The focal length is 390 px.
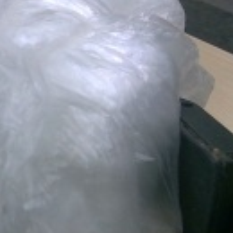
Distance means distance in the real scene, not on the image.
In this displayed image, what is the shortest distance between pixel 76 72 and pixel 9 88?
0.015 meters

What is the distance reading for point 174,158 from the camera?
0.090 metres

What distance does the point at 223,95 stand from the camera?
468 mm

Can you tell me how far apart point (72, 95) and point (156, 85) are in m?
0.018

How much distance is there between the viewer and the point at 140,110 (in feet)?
0.272

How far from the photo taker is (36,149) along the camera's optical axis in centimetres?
7.6

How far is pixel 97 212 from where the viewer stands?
78 mm

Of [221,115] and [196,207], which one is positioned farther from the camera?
[221,115]

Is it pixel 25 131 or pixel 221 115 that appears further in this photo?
pixel 221 115

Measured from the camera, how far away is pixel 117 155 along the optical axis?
7.8cm

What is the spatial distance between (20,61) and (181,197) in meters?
0.045

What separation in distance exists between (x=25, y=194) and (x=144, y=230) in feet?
0.084

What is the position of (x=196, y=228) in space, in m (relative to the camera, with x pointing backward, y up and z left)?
(-0.084, -0.022, -0.015)

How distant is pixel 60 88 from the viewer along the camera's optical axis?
8.0cm

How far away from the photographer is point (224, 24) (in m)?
1.700

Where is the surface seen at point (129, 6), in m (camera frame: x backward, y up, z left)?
(-0.114, 0.031, -0.004)

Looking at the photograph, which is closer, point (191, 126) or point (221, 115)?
point (191, 126)

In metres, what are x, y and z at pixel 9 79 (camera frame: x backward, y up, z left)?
(-0.082, 0.008, 0.023)

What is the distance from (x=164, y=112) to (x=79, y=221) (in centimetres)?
2.9

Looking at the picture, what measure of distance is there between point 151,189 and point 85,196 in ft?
0.049

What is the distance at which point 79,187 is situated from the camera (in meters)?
0.076
